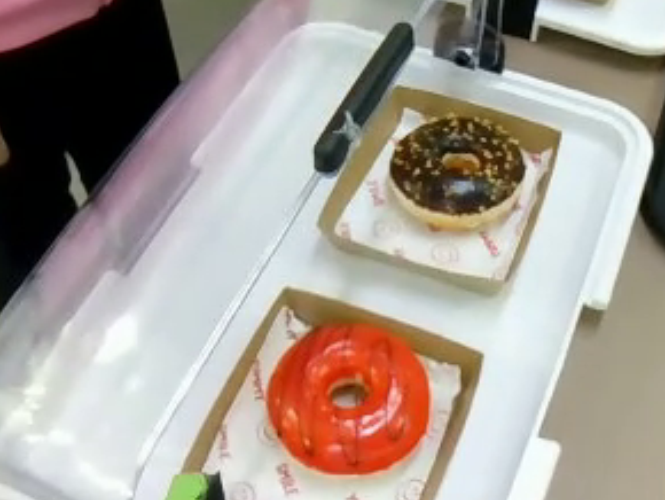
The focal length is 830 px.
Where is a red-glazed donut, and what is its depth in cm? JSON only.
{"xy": [363, 436], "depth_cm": 44.4}
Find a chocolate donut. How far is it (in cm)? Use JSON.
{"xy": [455, 177], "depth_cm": 55.7}
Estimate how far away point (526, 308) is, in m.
0.532
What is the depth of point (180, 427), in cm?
48.0
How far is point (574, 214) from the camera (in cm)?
57.6
